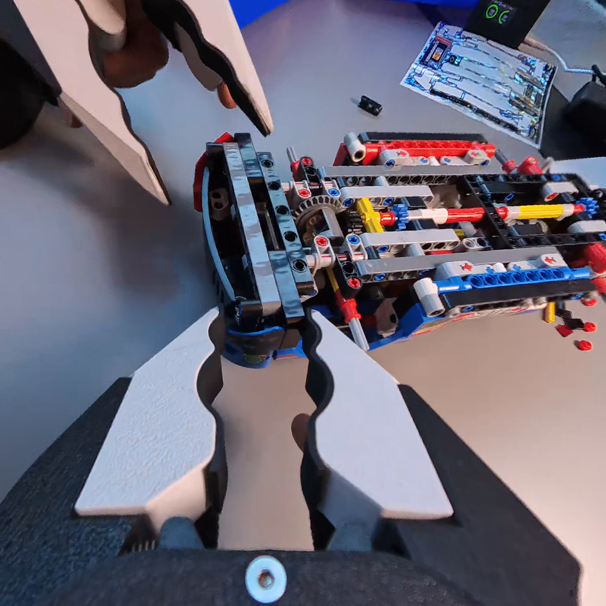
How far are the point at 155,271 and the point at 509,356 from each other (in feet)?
0.788

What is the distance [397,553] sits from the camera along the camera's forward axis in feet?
0.192

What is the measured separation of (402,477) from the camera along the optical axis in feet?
0.220

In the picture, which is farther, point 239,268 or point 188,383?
point 239,268

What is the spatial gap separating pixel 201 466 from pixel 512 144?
1.471 ft

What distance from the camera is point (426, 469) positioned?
6.9 centimetres

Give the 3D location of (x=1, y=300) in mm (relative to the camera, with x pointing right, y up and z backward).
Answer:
(-167, 1, -171)

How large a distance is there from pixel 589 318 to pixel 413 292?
207mm

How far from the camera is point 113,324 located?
0.594ft

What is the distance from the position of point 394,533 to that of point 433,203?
0.635 ft

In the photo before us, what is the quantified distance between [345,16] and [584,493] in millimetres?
538

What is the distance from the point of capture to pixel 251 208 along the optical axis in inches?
6.23

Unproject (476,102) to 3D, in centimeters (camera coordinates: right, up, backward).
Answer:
(18.4, 21.3, -42.2)

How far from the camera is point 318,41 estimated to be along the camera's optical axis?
416 millimetres

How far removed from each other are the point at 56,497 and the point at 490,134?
0.465 meters

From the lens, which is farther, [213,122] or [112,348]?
[213,122]

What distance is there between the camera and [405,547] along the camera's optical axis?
5.5 centimetres

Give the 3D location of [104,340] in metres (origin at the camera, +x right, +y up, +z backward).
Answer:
(-0.110, -0.021, -0.175)

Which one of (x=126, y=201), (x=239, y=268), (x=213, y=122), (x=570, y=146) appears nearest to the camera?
(x=239, y=268)

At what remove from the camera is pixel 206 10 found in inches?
7.01

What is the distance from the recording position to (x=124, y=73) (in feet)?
0.735

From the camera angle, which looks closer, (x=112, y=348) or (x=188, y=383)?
(x=188, y=383)

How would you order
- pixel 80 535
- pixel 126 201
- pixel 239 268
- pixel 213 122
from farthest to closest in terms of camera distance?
1. pixel 213 122
2. pixel 126 201
3. pixel 239 268
4. pixel 80 535
